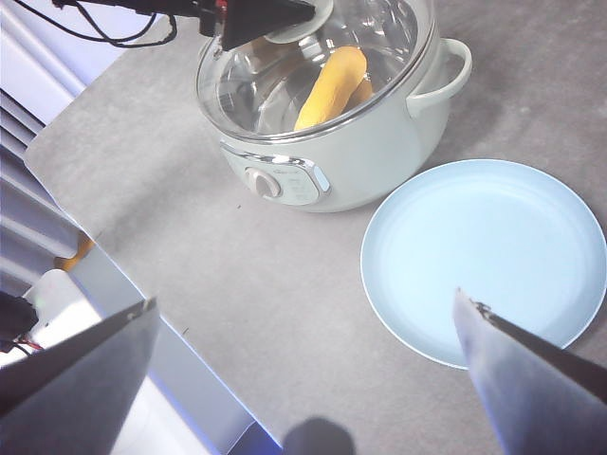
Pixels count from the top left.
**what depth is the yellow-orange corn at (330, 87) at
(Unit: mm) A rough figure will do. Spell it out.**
Four hundred forty-five millimetres

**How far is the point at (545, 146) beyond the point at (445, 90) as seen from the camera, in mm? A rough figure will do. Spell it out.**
Seventy-eight millimetres

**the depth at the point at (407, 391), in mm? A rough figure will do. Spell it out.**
Three hundred fifty-seven millimetres

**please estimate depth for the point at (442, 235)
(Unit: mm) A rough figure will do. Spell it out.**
Four hundred eleven millimetres

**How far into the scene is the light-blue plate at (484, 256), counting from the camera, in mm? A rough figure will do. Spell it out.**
Three hundred eighty-eight millimetres

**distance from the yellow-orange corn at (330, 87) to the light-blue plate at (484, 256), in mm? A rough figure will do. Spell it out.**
Two hundred twenty-six millimetres

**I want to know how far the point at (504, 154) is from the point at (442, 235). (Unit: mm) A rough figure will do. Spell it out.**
One hundred eleven millimetres

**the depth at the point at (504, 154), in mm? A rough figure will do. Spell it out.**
Four hundred thirty-eight millimetres

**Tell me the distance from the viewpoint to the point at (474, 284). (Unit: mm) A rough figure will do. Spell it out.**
Three hundred seventy-nine millimetres

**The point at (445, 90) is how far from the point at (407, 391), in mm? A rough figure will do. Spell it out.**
Two hundred fifty millimetres

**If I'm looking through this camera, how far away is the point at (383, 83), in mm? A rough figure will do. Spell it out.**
Four hundred seventy-one millimetres

